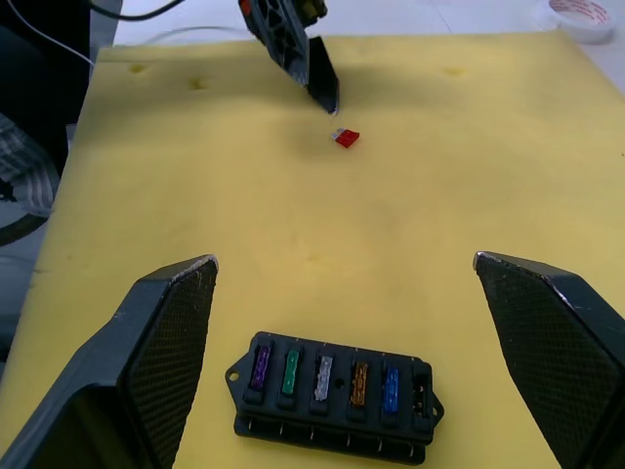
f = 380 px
<question>What is the range offset of point (146, 67) behind point (279, 236), in centimetres? A rough figure will do. Reply in plain English.</question>
<answer>Estimated 11 centimetres.</answer>
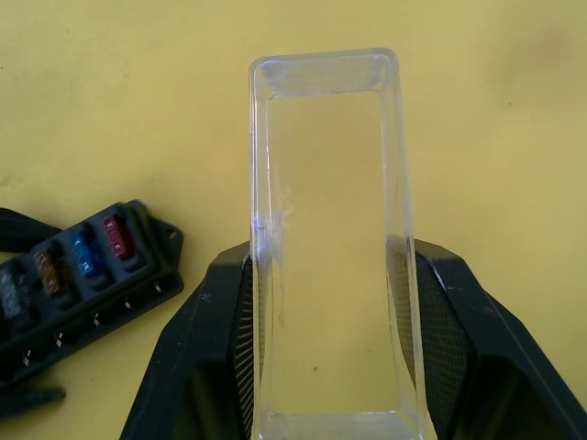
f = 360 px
<question>What is the range offset of point (116, 224) behind point (165, 359), in centimetres? A rough figure will do. Reply in plain English.</question>
<answer>Estimated 9 centimetres.</answer>
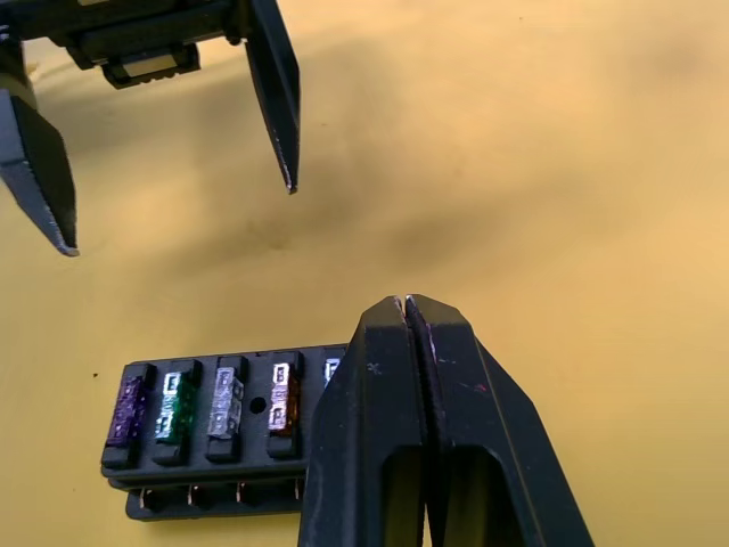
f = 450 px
<question>What is the range offset of point (449, 137) behind point (162, 389), in centimetres? A rough figure will do. Reply in plain English.</question>
<answer>Estimated 9 centimetres.</answer>
